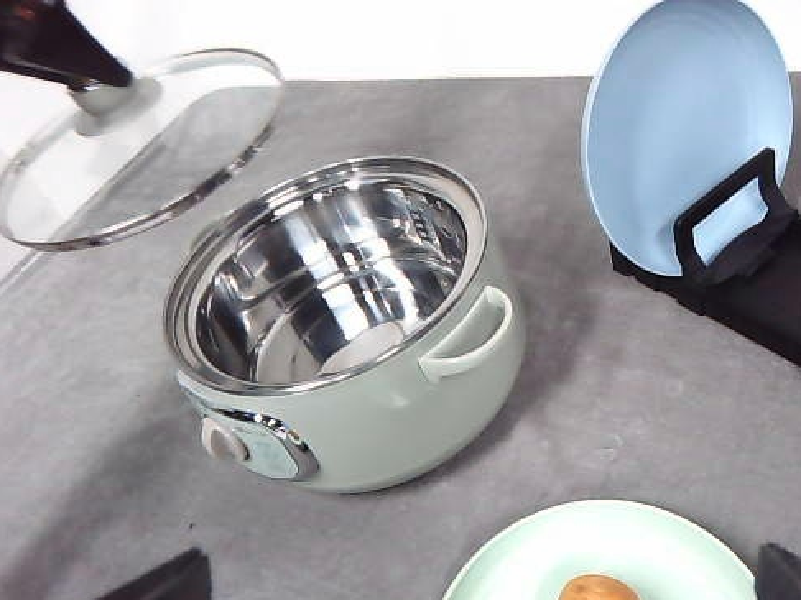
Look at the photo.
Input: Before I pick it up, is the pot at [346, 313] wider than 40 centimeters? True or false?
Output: false
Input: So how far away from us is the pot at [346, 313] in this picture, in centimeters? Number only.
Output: 62.0
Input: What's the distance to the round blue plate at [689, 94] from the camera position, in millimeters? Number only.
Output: 560
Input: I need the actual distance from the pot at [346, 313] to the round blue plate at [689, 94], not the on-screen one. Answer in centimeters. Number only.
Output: 31.7
